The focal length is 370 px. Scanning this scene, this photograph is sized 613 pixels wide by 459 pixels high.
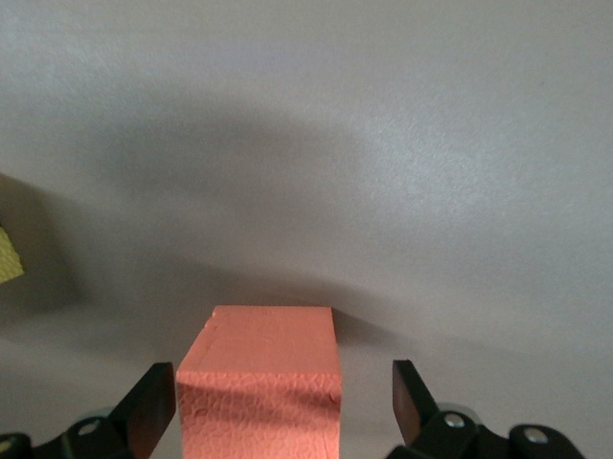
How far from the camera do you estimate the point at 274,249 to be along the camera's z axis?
18.4cm

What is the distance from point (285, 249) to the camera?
0.184 m

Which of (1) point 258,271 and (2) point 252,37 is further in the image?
(1) point 258,271

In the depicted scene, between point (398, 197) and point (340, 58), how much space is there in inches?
2.73

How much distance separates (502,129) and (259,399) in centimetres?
15.8

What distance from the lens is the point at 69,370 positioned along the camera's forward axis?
198 mm

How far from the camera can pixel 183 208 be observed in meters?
0.181

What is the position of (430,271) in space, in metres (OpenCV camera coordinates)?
(0.061, 0.020, 0.187)

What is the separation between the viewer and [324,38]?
0.539 ft

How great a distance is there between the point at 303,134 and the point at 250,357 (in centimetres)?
10.1

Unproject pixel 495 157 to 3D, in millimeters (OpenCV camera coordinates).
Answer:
(89, -35, 175)

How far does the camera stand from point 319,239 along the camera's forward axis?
0.183 m

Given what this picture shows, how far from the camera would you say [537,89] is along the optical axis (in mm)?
169

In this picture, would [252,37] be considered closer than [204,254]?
Yes

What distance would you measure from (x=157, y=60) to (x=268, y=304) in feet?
0.417

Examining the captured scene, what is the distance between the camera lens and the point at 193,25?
0.163 m

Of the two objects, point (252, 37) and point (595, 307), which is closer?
point (252, 37)

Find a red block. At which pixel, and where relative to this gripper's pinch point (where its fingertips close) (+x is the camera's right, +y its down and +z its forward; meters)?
(263, 374), offset (-0.005, -0.009, -0.034)
